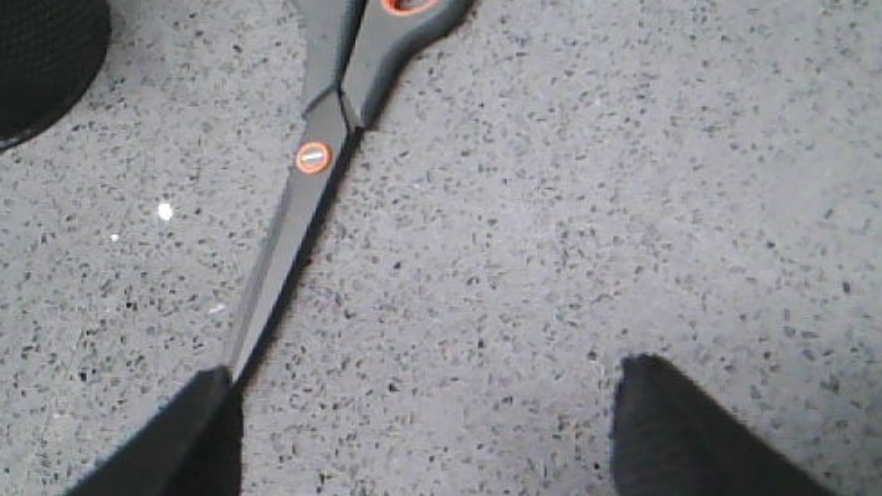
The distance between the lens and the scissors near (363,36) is 28.5 cm.
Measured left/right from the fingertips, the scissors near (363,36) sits 2.1 cm to the left.
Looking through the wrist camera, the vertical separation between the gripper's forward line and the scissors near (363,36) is 1.7 cm up.
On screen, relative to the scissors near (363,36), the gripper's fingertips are lower.
